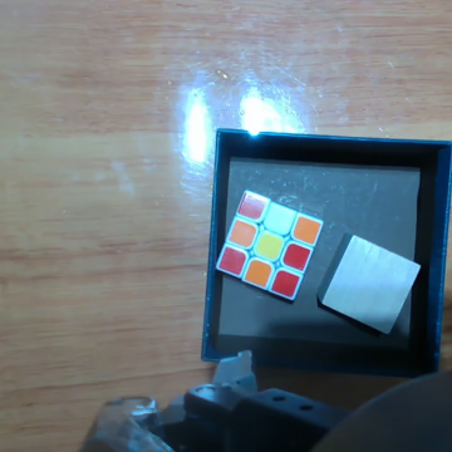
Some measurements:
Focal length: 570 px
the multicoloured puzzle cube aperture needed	2 in
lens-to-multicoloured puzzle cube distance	14 in
